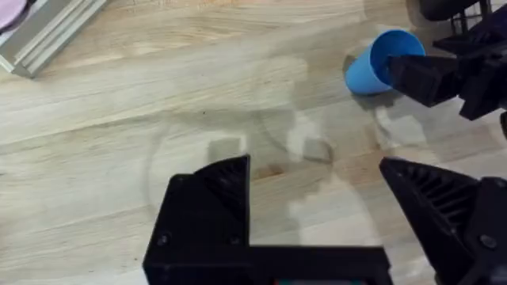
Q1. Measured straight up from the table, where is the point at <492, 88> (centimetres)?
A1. 19.8 cm

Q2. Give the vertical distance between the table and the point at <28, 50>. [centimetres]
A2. 2.5 cm

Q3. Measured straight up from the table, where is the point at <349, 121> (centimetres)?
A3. 0.0 cm

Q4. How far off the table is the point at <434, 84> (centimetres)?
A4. 18.2 cm

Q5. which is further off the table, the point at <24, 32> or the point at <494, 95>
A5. the point at <494, 95>

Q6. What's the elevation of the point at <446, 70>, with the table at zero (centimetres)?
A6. 18.6 cm

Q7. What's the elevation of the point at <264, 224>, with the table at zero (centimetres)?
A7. 0.0 cm

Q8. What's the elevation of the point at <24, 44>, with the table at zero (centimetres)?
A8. 2.7 cm

